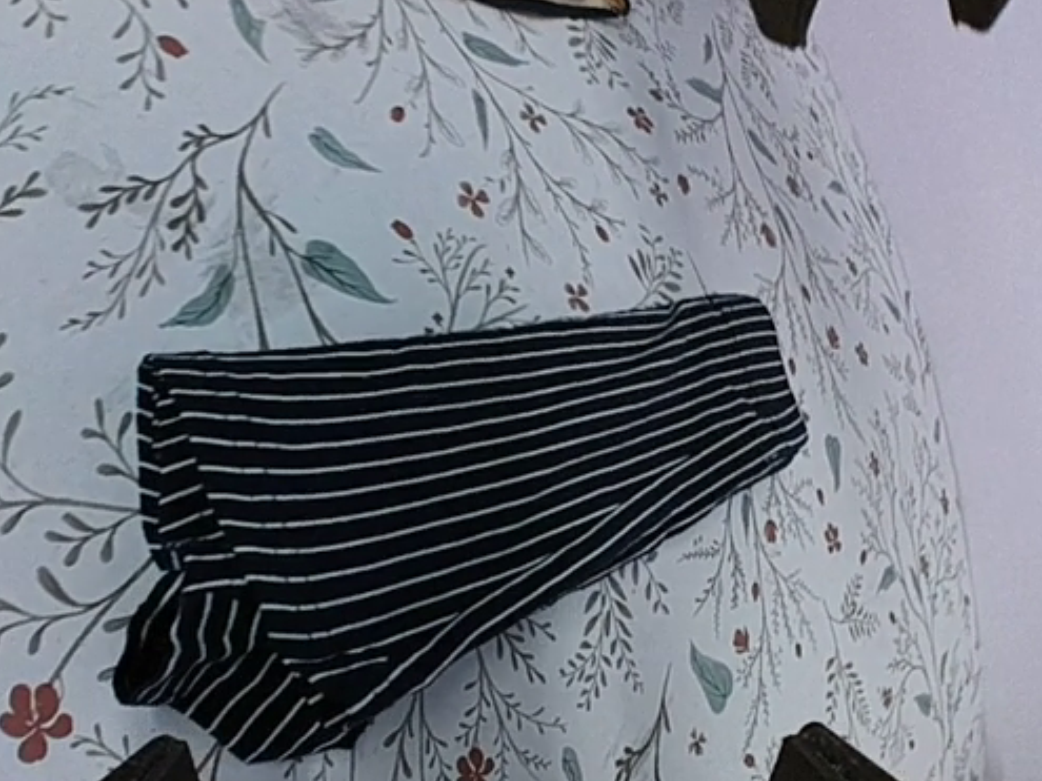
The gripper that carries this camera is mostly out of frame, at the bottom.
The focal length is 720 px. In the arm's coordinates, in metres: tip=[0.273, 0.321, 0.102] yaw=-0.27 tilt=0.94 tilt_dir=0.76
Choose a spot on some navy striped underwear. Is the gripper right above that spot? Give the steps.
Navy striped underwear: pixel (365, 506)
Going straight down, the gripper lands at: (301, 725)
Gap right in the image ~ 0.016 m
Gap up in the image ~ 0.055 m
Image right, in the arm's axes = (cos(yaw), sin(yaw)) = (cos(-0.27), sin(-0.27)) = (0.964, -0.267)
Image up, in the arm's axes = (-sin(yaw), cos(yaw)) = (0.267, 0.964)
Move = gap right * image right + gap up * image up = 0.016 * (0.964, -0.267) + 0.055 * (0.267, 0.964) = (0.030, 0.049) m
Target = tip + move = (0.273, 0.321) + (0.030, 0.049) = (0.303, 0.370) m
Distance to move = sqrt(0.030**2 + 0.049**2) = 0.057 m
Lined up (within 0.02 m)? 0.057 >= 0.02, so no
